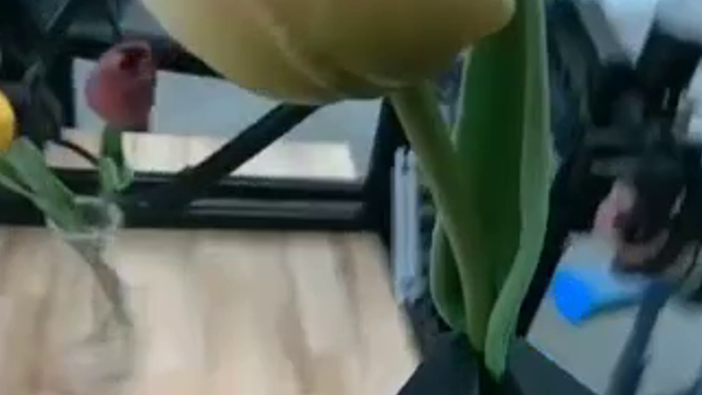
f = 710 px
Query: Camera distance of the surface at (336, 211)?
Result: 0.825 m
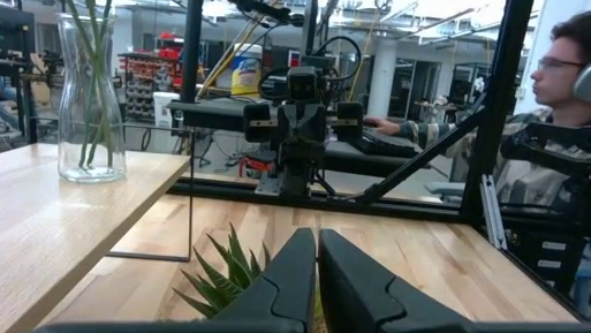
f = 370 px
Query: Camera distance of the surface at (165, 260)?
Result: 0.463 m
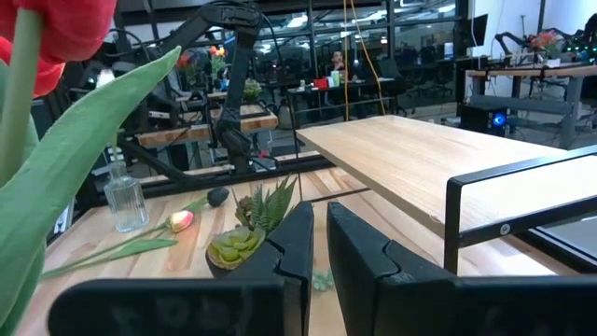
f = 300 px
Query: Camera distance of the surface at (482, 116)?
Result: 3.075 m
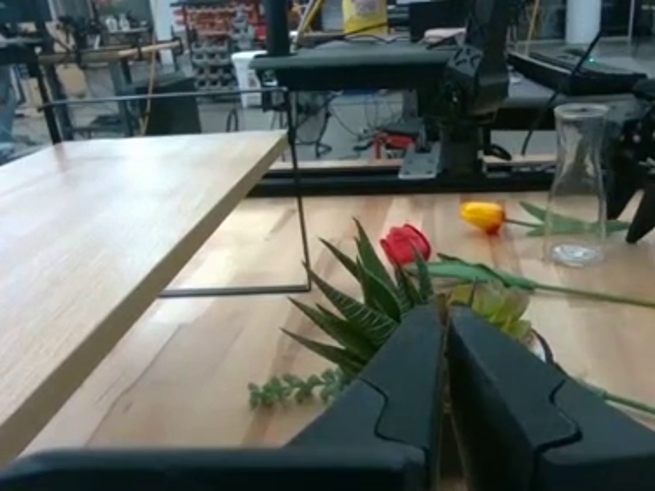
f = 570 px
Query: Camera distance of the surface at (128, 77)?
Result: 3.848 m
